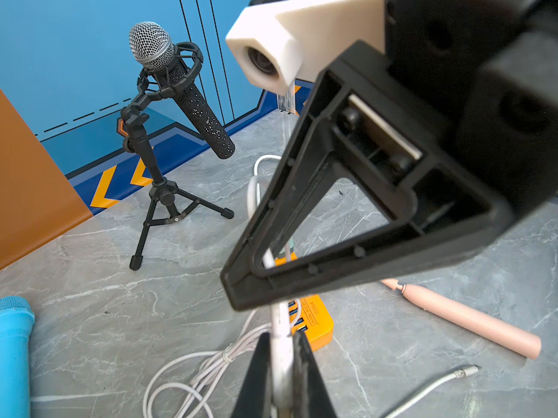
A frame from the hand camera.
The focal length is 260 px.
Tell me which of point (432, 166) and point (75, 396) is more distant from the lens.
Answer: Farther: point (75, 396)
does point (84, 226) sit further than 0.2 m away from the lens
Answer yes or no.
Answer: Yes.
Is it the case that point (308, 193) lies farther from the camera than point (397, 91)? Answer yes or no.
Answer: Yes.
What is the depth value of point (76, 319)?
Answer: Looks like 0.362 m.
